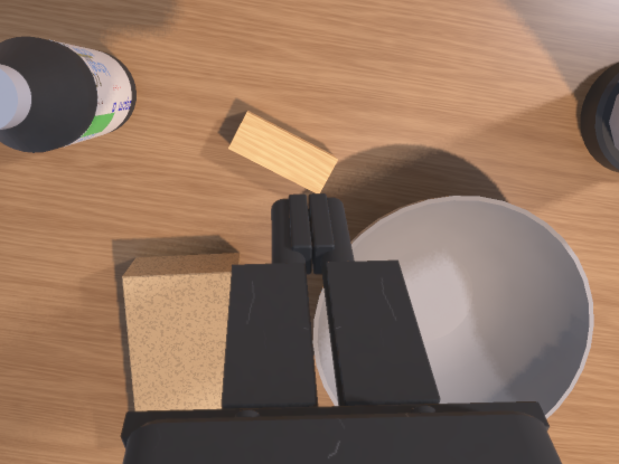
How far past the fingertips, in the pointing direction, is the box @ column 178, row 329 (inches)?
3.7 in

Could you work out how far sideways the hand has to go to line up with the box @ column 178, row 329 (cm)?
7.7 cm to the left

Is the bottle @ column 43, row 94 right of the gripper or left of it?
Left

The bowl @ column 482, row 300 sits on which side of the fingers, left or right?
Right

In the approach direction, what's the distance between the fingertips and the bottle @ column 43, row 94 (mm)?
89 mm

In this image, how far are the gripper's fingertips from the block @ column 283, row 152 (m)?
0.186 m

